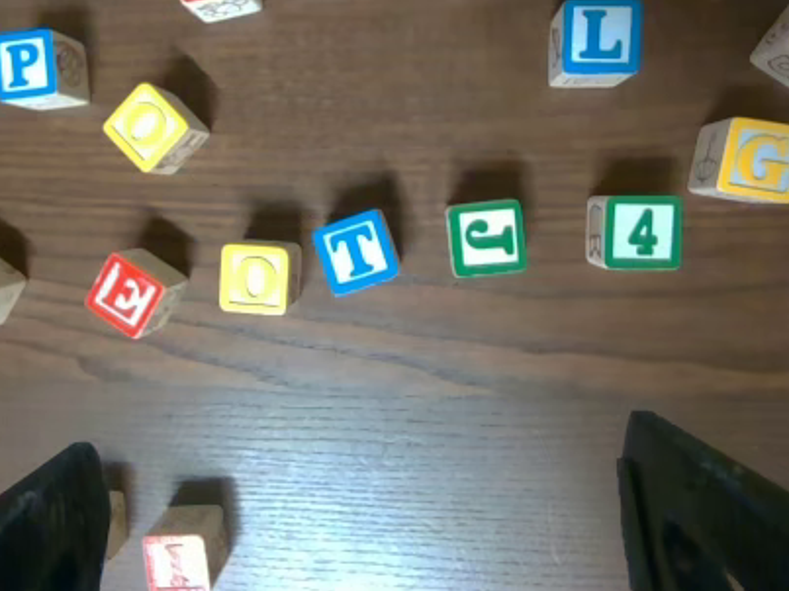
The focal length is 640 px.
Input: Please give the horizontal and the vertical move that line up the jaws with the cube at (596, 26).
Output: Needs 3.9 inches to the right and 1.8 inches up to point at the cube at (596, 26).
